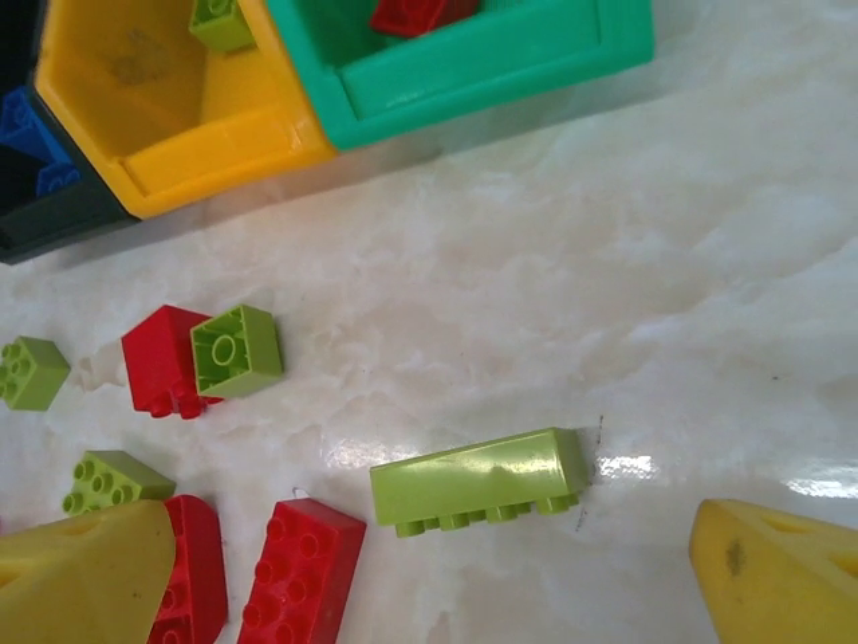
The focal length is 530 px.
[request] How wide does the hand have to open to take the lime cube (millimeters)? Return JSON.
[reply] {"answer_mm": 38}
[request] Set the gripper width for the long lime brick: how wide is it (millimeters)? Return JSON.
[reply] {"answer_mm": 24}
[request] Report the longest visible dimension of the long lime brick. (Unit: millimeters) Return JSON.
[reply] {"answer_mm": 74}
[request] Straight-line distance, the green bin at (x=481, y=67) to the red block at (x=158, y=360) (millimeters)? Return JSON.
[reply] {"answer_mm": 179}
